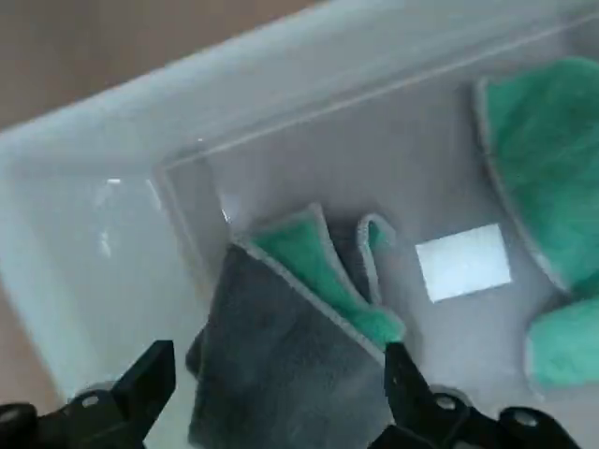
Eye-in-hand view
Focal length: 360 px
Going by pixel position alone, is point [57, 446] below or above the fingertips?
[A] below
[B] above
A
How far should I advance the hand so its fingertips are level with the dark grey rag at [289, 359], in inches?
0.4 inches
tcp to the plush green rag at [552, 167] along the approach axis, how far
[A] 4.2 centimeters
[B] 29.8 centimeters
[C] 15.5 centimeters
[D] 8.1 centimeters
A
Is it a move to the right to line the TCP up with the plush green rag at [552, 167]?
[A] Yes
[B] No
A
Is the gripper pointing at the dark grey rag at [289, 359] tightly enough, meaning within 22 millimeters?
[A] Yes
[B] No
A
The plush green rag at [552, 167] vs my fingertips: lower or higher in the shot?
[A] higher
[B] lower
A
